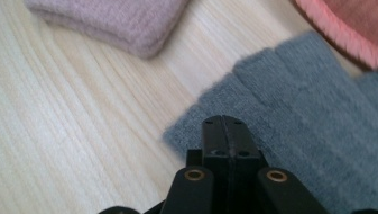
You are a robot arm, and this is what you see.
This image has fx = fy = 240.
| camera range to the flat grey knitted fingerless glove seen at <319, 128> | 0.093 m |
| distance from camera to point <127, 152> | 0.119 m |
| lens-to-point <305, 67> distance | 0.103 m |
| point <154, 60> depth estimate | 0.134 m |
